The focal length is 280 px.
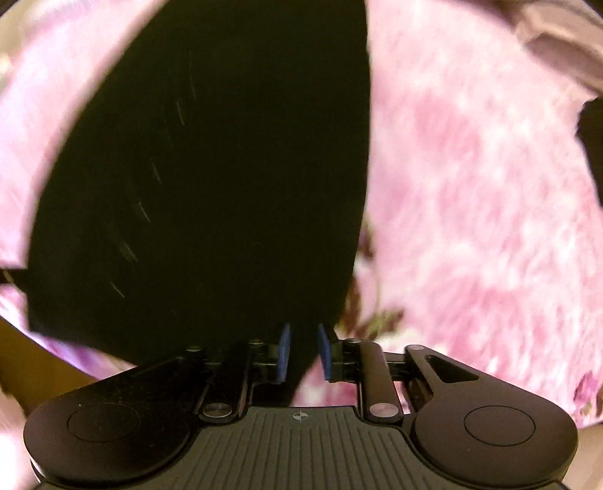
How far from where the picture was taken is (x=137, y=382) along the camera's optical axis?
0.200 feet

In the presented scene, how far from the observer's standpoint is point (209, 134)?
0.778 feet

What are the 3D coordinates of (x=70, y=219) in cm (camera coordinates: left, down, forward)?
(23.4, -3.0, 21.3)

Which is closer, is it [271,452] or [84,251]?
[271,452]

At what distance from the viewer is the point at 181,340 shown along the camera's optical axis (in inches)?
7.75

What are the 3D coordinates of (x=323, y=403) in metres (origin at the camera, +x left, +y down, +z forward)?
(-0.018, 0.122, 0.192)

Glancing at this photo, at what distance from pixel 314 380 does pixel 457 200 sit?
21.2 cm

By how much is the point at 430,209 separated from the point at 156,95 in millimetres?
310

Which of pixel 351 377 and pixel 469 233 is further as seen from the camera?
pixel 469 233

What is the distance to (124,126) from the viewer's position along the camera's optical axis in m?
0.24

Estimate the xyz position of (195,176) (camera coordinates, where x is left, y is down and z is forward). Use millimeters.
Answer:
(91, -60, 226)

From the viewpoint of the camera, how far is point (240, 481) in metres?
0.03

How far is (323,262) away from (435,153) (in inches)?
6.75

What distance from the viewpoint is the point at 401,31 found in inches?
12.87

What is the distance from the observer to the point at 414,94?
28.4cm

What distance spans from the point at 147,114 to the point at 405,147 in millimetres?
271

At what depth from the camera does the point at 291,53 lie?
276 mm

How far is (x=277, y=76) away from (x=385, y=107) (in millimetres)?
122

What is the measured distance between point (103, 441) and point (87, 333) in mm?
229

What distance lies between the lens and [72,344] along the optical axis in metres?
0.19

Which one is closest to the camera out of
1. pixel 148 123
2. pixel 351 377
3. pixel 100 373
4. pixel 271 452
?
pixel 271 452

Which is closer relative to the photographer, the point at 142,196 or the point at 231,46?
the point at 142,196

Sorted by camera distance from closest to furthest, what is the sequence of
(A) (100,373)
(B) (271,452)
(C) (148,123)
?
1. (B) (271,452)
2. (A) (100,373)
3. (C) (148,123)
